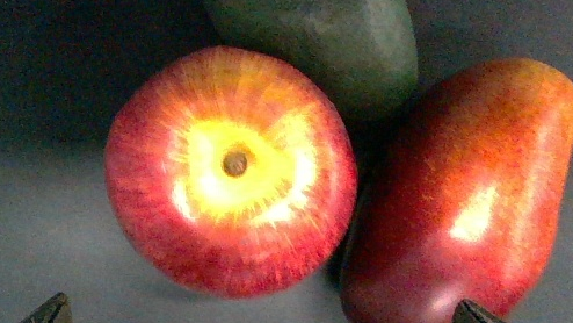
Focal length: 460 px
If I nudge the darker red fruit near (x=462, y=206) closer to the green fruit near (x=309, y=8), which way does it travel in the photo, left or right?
left
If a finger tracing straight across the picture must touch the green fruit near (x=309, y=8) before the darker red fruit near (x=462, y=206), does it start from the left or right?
left
